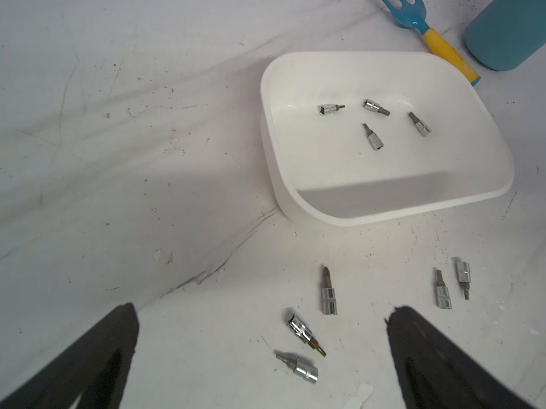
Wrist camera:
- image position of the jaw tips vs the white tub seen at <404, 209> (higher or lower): Lower.
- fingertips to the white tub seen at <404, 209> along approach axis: 112 mm.
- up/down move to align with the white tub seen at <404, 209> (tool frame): 32 mm down.
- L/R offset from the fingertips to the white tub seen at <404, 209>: 110 mm to the right.
